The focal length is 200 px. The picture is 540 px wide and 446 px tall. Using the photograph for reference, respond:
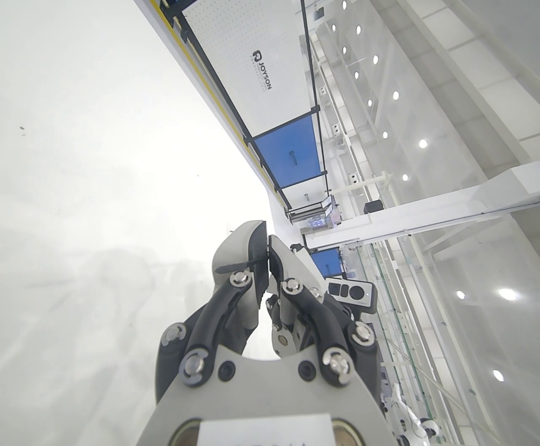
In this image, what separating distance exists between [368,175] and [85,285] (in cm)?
585.5

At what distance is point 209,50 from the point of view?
1.768 meters

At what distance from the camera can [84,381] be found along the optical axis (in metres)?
0.124

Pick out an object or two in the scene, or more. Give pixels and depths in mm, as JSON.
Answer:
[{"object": "black strip", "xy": [238, 265], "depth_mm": 99}]

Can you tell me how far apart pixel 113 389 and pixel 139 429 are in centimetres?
4.2

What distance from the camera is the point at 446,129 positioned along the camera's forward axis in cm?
331.4

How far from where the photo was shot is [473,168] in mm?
3012

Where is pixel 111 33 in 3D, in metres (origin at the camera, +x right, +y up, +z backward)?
(-0.185, 0.239, -0.216)

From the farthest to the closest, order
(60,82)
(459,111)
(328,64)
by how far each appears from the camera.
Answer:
(328,64), (459,111), (60,82)

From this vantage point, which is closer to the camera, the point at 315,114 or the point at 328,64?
the point at 315,114

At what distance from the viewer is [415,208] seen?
3343 mm

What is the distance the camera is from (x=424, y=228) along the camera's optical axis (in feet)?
10.644

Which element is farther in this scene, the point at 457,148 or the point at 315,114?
the point at 457,148

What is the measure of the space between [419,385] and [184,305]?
657.2cm

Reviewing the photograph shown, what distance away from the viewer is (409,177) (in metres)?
4.285

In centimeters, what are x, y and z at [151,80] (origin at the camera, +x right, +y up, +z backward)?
(-16.5, 22.0, -26.6)

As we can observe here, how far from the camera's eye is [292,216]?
4062 millimetres

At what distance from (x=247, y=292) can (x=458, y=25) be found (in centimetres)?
559.9
